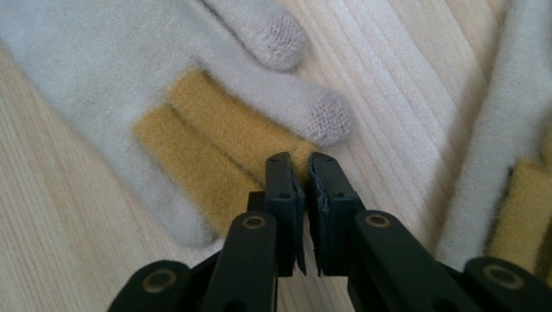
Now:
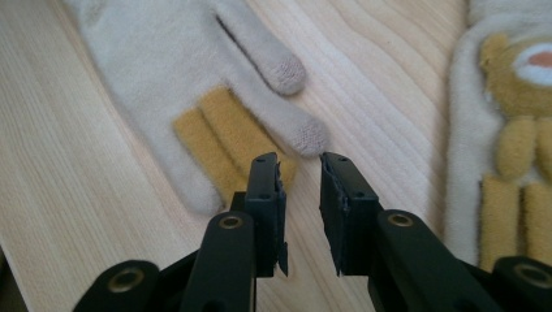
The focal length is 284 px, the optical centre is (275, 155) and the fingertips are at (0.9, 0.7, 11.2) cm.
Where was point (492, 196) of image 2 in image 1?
[524, 190]
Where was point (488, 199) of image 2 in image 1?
[517, 193]
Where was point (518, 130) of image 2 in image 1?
out of view
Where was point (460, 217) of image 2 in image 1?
[470, 210]
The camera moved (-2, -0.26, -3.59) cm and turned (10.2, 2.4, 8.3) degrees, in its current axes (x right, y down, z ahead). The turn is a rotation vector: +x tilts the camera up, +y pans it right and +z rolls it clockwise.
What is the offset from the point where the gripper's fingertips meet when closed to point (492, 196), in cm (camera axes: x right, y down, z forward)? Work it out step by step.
In image 1: (524, 190)
Lens distortion: small
Without the rotation = (524, 190) rotated by (-10.2, -2.4, -8.3) degrees = (516, 205)
Disparity in x = 516 - 492 = 24 px
Pixels from centre = 516 - 275 = 241 px
Depth = (focal length * move right - pixels from centre * move ahead) / disparity = (284 * (-2) - 241 * (-3.59)) / 24 = (-568 - (-865.19)) / 24 = 297.19 / 24 = 12.4 cm
Right of the camera = (x - centre x) * depth / focal length = (492 - 275) * 12.4 / 284 = 9.5 cm
Down from the camera = (y - centre y) * depth / focal length = (196 - 155) * 12.4 / 284 = 1.8 cm
From the fingertips = (right, down, depth) - fingertips = (9.5, 1.8, 12.4) - (0.9, 0.7, 11.2) = (8.6, 1.1, 1.2) cm
Between the fingers? no
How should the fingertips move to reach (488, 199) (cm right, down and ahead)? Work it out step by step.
In image 1: (517, 193)
Lens distortion: small
Without the rotation = (517, 193) rotated by (-10.2, -2.4, -8.3) degrees = (510, 209)
Disparity in x = 510 - 488 = 22 px
Pixels from centre = 510 - 275 = 235 px
Depth = (focal length * move right - pixels from centre * move ahead) / disparity = (284 * (-2) - 235 * (-3.59)) / 22 = (-568 - (-843.65)) / 22 = 275.65 / 22 = 12.5 cm
Right of the camera = (x - centre x) * depth / focal length = (488 - 275) * 12.5 / 284 = 9.4 cm
Down from the camera = (y - centre y) * depth / focal length = (199 - 155) * 12.5 / 284 = 1.9 cm
From the fingertips = (right, down, depth) - fingertips = (9.4, 1.9, 12.5) - (0.9, 0.7, 11.2) = (8.5, 1.2, 1.3) cm
Between the fingers? no
